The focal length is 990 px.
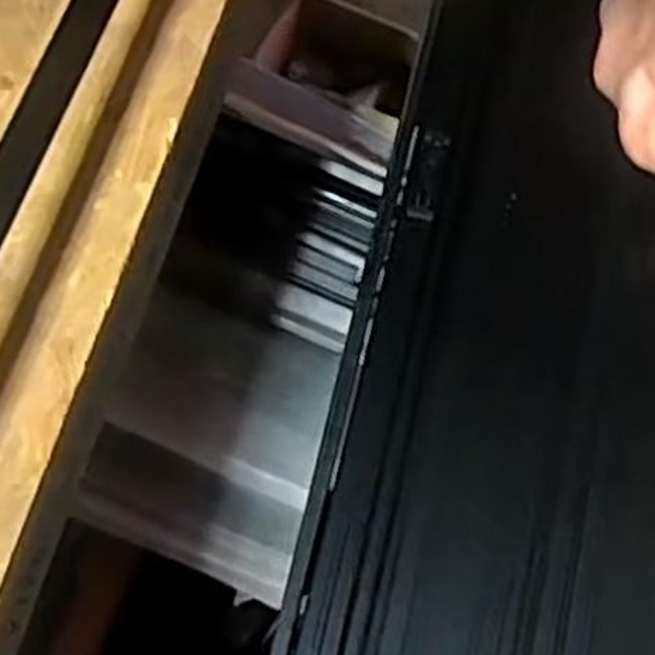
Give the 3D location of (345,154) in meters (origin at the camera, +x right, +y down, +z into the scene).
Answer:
(0.015, -0.141, 0.793)

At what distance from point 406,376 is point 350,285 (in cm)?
43.7

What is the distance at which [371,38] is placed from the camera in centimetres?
114.1

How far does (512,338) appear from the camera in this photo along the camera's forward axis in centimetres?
34.3

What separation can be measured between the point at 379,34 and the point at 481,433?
874mm

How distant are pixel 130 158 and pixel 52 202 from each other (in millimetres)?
32

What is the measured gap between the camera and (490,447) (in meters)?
0.34

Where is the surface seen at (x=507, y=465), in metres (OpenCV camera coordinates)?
(0.061, 0.046, 0.339)

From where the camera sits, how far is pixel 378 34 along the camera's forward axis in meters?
1.13

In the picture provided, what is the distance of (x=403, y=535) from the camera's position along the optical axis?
12.85 inches

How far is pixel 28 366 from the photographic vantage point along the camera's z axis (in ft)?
1.12

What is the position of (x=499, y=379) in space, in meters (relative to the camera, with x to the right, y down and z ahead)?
(0.059, 0.018, 0.342)

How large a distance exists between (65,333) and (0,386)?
0.093ft

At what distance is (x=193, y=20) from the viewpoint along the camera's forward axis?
0.37 m

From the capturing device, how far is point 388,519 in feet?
1.07

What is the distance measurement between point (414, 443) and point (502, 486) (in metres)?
0.03

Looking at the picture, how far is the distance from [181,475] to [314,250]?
199mm

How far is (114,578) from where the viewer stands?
88.8 cm
